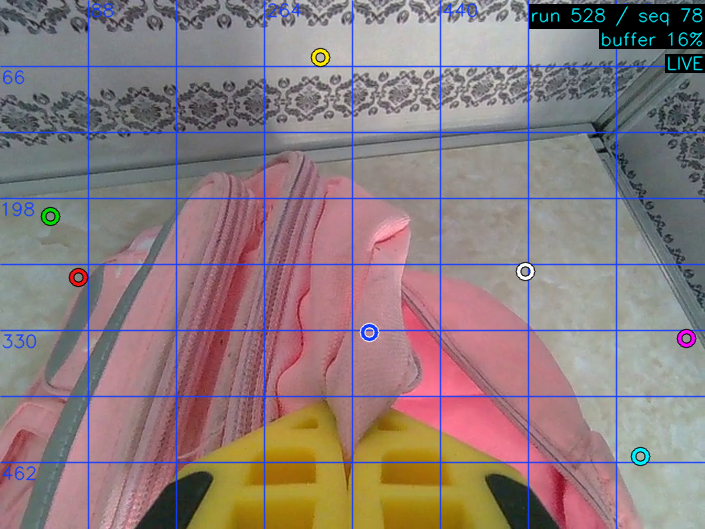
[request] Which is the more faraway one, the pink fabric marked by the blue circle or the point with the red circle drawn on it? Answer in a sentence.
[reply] Between the pink fabric marked by the blue circle and the point with the red circle drawn on it, the object deeper in the scene is the point with the red circle drawn on it.
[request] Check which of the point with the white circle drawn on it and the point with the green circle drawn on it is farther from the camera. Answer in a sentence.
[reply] As for the point with the white circle drawn on it and the point with the green circle drawn on it, the farther away is the point with the white circle drawn on it.
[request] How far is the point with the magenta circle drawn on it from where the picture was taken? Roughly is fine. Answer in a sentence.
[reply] The depth of the point with the magenta circle drawn on it is 56 centimeters.
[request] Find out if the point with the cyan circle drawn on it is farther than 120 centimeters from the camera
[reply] no
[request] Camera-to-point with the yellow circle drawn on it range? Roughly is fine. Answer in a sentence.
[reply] The range from the camera to the point with the yellow circle drawn on it is 46 centimeters.
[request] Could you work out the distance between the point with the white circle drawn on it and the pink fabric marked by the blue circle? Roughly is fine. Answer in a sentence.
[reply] The estimated distance from the pink fabric marked by the blue circle to the point with the white circle drawn on it is 52 centimeters.
